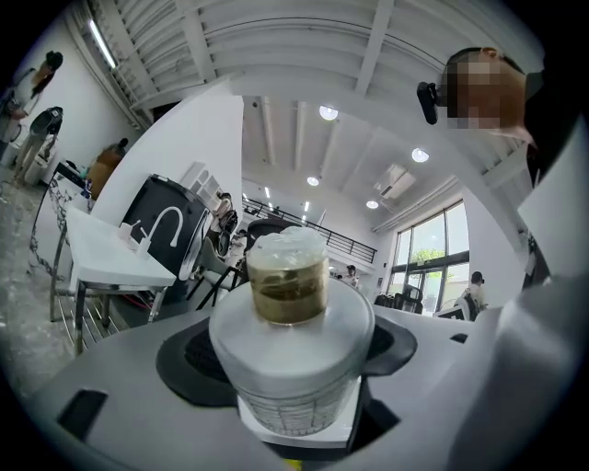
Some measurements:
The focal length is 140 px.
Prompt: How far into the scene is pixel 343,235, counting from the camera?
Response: ~6.33 meters

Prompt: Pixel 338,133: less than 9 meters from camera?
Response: yes

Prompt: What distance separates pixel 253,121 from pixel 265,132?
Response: ~0.71 meters

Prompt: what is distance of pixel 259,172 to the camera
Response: ~7.07 meters

